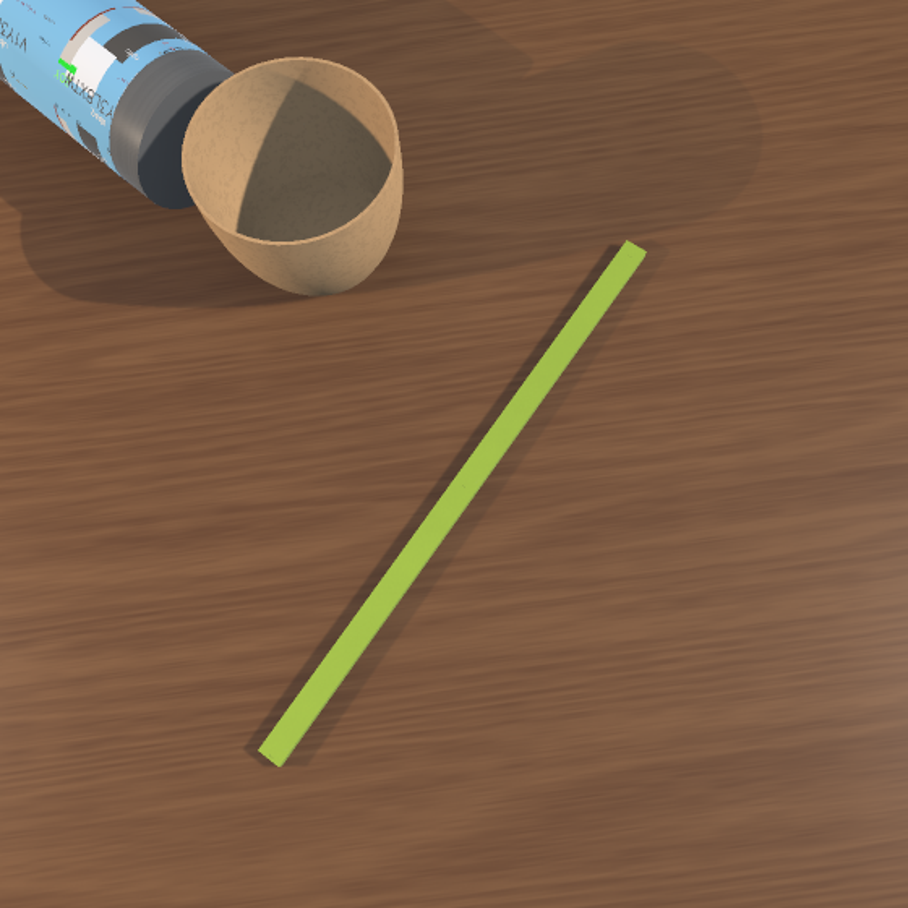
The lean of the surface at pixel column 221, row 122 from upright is 2°.
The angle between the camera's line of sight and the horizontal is 74°.
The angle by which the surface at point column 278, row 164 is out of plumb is 18°.
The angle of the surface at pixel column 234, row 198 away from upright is 15°.
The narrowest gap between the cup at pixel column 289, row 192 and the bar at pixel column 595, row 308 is 7.2 cm.
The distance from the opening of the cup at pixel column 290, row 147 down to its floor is 5.4 cm.
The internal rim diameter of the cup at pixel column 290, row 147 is 7.2 cm.
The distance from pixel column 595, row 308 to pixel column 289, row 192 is 13.5 cm.
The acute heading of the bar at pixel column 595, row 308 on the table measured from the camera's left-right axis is 55°.
